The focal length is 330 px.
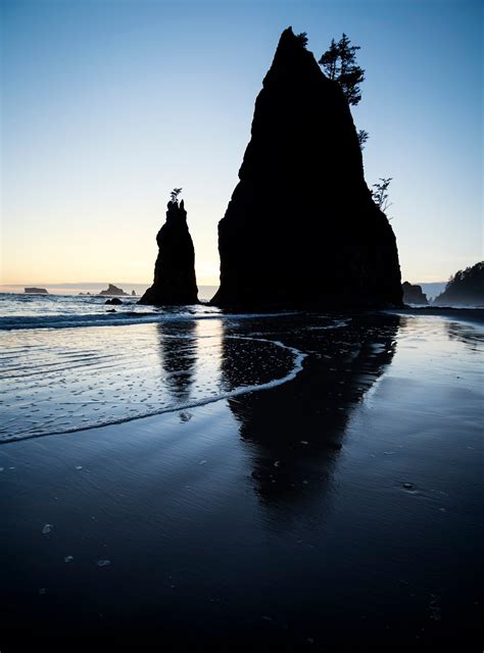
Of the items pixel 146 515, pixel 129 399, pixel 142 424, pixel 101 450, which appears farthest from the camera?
pixel 129 399

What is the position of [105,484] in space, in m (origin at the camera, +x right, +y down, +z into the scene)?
(-1.05, 1.22, 2.58)

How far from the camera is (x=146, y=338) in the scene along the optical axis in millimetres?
12359

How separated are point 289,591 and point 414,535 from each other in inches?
34.9

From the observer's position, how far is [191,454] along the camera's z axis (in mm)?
3111

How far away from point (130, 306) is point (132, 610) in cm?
4794

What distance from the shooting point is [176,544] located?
6.30 ft

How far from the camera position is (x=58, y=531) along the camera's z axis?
6.65 feet

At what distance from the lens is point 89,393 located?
195 inches

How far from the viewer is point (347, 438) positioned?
11.5 feet

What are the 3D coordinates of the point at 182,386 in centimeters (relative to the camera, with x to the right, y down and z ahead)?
(-99, 99, 555)

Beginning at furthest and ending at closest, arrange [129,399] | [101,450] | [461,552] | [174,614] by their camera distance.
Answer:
[129,399] → [101,450] → [461,552] → [174,614]

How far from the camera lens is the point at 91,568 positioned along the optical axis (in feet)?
5.70

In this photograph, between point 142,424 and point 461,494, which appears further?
point 142,424

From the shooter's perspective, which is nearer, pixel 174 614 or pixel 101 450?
pixel 174 614

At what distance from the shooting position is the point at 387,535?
1985 millimetres

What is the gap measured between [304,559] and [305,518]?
382 mm

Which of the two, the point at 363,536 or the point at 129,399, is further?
the point at 129,399

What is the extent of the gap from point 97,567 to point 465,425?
155 inches

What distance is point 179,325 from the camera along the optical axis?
61.7 ft

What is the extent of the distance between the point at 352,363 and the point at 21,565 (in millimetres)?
6903

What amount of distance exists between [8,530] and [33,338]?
36.9 ft

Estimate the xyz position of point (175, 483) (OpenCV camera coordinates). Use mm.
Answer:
(-520, 1220, 2605)
